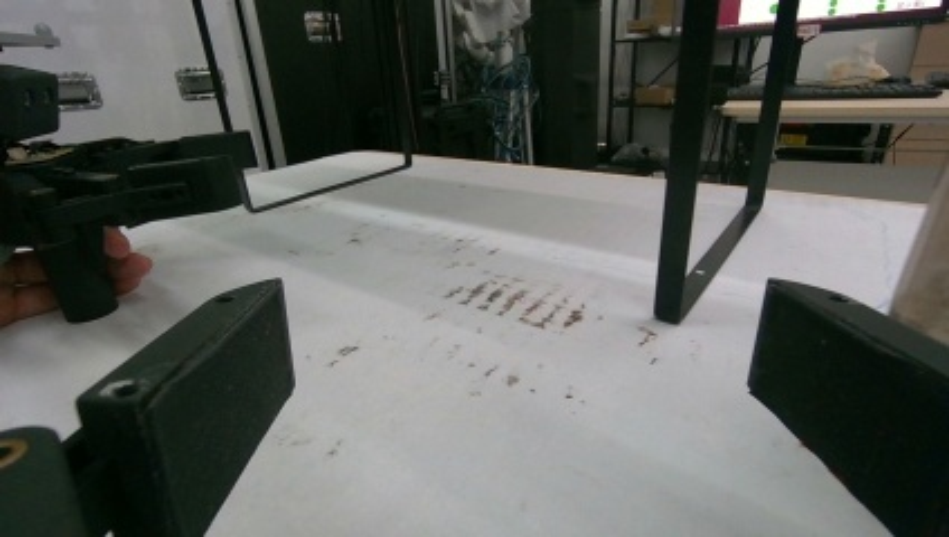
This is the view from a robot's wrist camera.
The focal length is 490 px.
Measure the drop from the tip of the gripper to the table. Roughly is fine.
6 centimetres
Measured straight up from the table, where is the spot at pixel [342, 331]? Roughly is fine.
0 centimetres
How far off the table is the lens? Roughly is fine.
12 centimetres
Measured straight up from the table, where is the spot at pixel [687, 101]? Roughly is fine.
10 centimetres
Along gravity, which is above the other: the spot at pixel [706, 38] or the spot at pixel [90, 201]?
the spot at pixel [706, 38]
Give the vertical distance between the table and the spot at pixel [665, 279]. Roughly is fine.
2 centimetres
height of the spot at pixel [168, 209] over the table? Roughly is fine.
6 centimetres
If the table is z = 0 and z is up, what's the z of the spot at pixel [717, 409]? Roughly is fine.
0 centimetres
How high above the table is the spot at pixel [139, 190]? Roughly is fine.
7 centimetres
